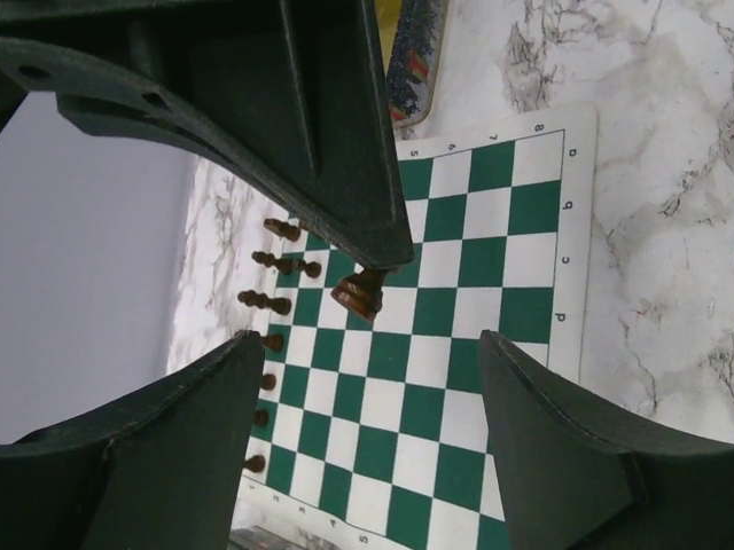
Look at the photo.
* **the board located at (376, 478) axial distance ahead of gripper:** 4.5 centimetres
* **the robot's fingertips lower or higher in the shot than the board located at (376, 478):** higher
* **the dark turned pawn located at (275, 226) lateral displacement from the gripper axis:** 10.5 centimetres to the left
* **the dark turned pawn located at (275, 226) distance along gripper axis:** 27.2 centimetres
